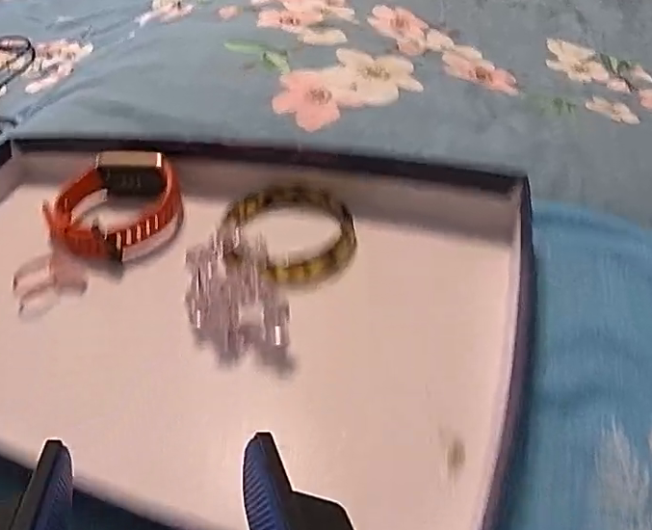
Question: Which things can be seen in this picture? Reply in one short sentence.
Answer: There is a red-orange wristband, a patterned bangle, a clear pinkish cluster, a small pink item, a shallow tray, floral fabric and gripper fingers.

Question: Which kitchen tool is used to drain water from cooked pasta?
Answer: A colander

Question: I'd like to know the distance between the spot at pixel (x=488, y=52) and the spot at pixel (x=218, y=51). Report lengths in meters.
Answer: 0.327

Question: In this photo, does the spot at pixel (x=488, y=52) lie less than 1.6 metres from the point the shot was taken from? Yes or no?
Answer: yes

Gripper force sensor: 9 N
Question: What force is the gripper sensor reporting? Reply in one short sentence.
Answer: The gripper force sensor is reporting 9 N.

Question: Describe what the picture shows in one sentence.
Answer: A gripper hovers over a shallow white tray with dark edges that holds a few wearable accessories and lies on blue fabric with a floral print.

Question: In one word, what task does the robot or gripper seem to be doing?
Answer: Sorting

